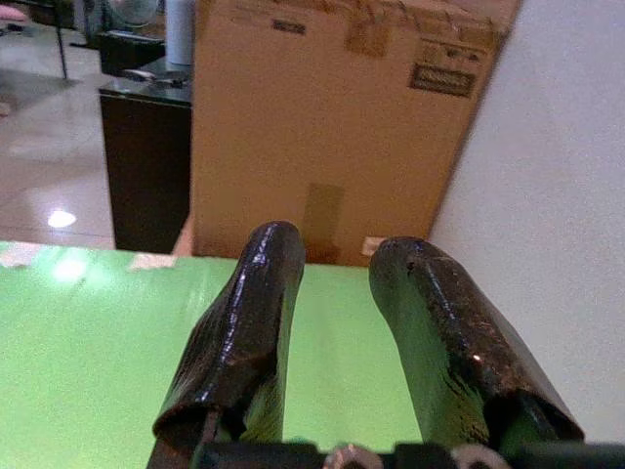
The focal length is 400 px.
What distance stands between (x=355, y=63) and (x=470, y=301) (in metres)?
0.41

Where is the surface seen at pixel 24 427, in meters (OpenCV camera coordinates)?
(-0.207, 0.142, 0.286)

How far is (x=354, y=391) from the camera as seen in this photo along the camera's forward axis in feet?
1.17

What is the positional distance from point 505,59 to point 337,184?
23.3 centimetres

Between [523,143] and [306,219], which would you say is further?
[306,219]

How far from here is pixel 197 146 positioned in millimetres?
464

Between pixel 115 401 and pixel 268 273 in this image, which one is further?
pixel 115 401

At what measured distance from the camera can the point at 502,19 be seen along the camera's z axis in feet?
1.41

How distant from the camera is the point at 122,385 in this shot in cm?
32.8

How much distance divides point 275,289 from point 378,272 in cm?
4.2

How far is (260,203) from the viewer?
507mm

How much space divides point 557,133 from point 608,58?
2.59 inches

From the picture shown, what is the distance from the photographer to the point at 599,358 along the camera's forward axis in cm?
29.5

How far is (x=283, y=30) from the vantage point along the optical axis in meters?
0.41

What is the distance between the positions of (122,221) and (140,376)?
710 millimetres

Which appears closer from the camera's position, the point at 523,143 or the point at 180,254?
the point at 523,143

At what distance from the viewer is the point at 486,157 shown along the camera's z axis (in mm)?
451

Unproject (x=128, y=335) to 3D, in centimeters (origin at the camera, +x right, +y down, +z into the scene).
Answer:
(-17.4, 10.0, 37.4)

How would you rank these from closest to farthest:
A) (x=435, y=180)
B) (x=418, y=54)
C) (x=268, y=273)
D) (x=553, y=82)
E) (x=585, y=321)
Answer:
(x=268, y=273) → (x=585, y=321) → (x=553, y=82) → (x=418, y=54) → (x=435, y=180)

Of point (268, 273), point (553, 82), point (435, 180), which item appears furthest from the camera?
point (435, 180)

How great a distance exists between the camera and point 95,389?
1.050 feet

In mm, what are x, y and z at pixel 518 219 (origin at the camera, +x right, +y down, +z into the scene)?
(205, -11, 394)

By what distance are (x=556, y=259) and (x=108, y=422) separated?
387 mm
